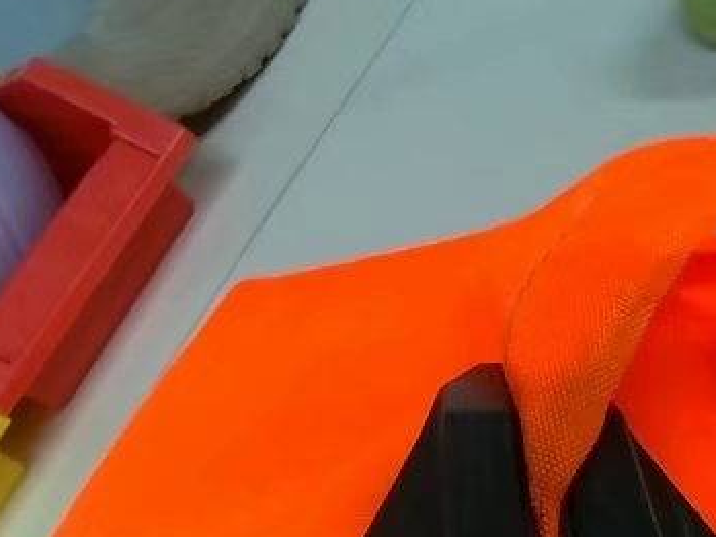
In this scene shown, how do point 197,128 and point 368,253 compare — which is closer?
point 368,253

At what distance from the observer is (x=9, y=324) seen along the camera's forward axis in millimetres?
285

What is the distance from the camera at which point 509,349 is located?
0.079m

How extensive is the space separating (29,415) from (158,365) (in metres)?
0.068

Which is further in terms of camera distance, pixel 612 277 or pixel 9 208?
pixel 9 208

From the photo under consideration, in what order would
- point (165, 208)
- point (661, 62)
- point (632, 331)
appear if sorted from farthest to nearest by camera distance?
point (165, 208), point (661, 62), point (632, 331)

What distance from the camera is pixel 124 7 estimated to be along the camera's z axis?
36.8 cm

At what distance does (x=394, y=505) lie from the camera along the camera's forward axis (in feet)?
0.227

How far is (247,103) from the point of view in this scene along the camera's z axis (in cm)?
37.7

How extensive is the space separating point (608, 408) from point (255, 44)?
1.087ft

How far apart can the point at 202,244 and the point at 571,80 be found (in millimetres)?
158

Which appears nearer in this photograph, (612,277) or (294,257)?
(612,277)

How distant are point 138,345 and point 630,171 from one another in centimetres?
22.8

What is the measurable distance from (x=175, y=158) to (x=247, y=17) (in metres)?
0.096

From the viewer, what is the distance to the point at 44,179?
1.077 feet

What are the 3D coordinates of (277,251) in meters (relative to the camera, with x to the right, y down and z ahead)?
(-0.026, -0.005, 0.279)

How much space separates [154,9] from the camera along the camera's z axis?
0.365m

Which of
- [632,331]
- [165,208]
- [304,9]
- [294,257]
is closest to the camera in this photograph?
[632,331]

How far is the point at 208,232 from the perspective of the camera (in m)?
0.323

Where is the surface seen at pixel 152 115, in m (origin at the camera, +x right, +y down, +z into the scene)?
(-0.076, -0.057, 0.317)

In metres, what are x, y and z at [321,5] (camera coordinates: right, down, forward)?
(-0.016, -0.123, 0.392)

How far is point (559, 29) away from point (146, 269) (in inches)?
7.05

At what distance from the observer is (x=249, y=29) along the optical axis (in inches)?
14.78
